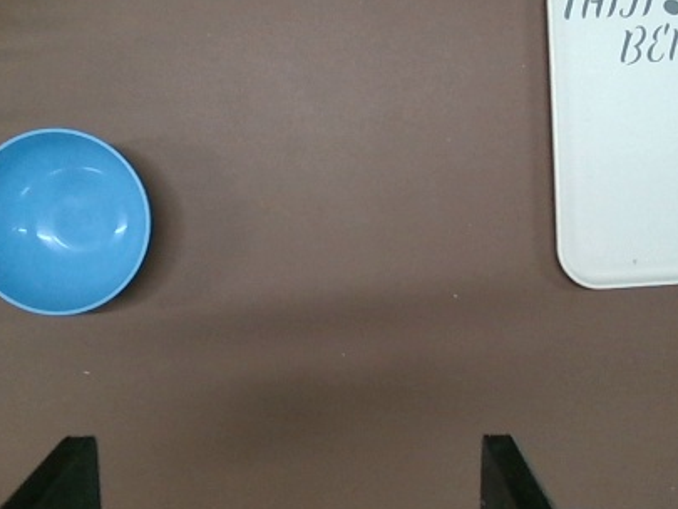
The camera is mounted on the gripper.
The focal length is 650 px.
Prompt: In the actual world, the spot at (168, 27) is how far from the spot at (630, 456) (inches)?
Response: 20.1 in.

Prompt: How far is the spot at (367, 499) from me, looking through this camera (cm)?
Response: 54.1 cm.

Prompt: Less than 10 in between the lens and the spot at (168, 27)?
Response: No.

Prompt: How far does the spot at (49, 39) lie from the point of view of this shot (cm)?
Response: 49.3 cm.

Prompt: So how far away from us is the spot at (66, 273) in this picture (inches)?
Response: 19.6 in.

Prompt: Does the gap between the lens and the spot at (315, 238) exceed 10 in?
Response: Yes.

